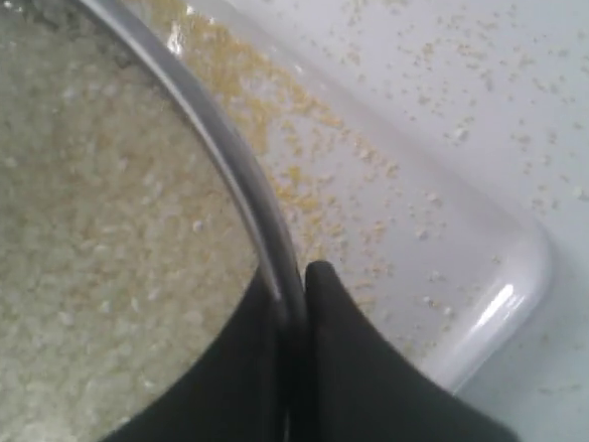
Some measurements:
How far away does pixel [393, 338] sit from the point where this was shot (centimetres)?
22.1
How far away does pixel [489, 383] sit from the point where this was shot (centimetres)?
22.1
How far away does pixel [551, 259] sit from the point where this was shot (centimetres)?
21.5
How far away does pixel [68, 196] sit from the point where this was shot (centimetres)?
11.7
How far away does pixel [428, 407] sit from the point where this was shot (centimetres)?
7.3
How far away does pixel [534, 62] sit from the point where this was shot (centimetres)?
21.2
